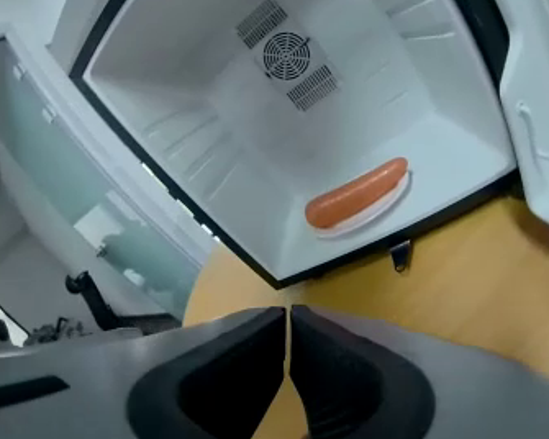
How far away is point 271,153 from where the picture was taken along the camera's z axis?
49.2 cm

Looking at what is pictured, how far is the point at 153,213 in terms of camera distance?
1.282m

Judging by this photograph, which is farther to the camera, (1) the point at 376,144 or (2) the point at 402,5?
(1) the point at 376,144

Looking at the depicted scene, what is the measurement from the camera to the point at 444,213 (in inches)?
10.75

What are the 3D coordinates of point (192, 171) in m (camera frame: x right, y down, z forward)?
(-0.119, -0.068, 0.344)

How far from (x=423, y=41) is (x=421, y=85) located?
13.0cm

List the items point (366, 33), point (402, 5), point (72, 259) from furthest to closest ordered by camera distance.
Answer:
point (72, 259) > point (366, 33) > point (402, 5)

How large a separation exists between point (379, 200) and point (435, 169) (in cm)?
9.3

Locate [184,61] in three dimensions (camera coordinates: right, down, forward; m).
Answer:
(-0.177, -0.294, 0.399)

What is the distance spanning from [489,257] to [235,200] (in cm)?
35.8

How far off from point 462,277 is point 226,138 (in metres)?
0.428

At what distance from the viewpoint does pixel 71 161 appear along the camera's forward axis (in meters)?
1.172

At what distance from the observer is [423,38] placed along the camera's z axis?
230 mm

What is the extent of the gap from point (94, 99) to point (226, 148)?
0.746 feet

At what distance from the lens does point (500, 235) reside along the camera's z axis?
0.231m

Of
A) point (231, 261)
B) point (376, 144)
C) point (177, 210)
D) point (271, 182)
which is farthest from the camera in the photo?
point (177, 210)

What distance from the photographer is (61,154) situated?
115.8 centimetres

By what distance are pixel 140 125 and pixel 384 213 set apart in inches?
14.03

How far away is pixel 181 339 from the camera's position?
7.9 centimetres

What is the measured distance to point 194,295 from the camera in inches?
27.58

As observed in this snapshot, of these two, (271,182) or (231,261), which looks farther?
(231,261)

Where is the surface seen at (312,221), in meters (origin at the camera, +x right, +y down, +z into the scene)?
(0.059, 0.004, 0.383)

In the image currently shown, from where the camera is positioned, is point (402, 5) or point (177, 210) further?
point (177, 210)
